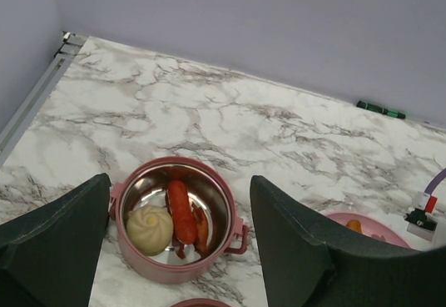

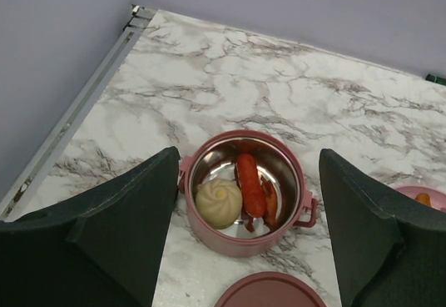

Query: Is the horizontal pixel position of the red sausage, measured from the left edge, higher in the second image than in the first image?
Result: yes
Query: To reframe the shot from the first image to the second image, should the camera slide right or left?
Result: left
